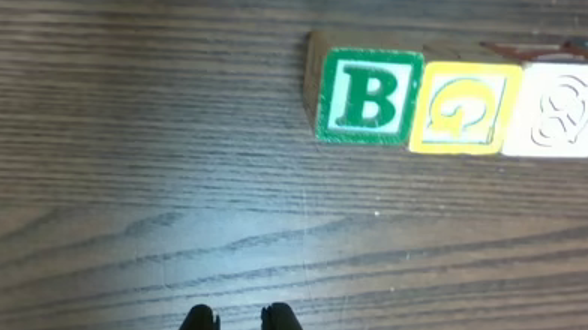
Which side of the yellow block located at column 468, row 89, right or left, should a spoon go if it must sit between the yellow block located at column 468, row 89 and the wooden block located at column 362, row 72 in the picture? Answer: left
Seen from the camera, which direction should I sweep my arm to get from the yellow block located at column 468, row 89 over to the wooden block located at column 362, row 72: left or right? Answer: left
